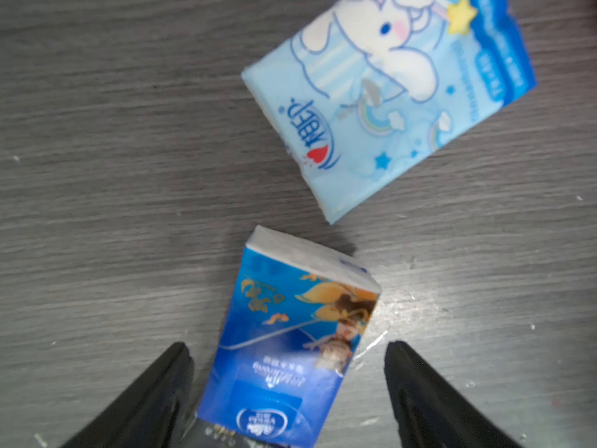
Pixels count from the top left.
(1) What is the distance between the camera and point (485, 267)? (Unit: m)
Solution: 0.123 m.
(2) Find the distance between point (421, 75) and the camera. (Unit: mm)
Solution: 71 mm, roughly.
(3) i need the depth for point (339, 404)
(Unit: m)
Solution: Looks like 0.139 m.
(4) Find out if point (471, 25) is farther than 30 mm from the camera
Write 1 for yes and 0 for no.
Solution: 1
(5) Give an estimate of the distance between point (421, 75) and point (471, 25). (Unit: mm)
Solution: That's roughly 17 mm.
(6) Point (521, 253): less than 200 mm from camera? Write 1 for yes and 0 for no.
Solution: 1
